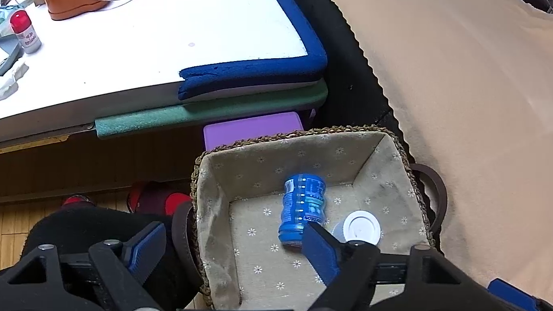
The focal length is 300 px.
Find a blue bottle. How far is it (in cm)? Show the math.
Pixel: (304, 199)
Edge pixels: (298, 247), (308, 174)
Apparent span = sqrt((308 - 298)^2 + (247 - 174)^2) = 74 px
True span: about 8.0 cm
Depth = focal length * true span / apparent span = 300 * 8.0 / 74 = 32.4 cm
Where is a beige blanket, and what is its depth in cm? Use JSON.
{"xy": [459, 56], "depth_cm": 31.4}
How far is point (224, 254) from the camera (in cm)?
29.6
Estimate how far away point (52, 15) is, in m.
0.459
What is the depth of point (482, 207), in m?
0.221
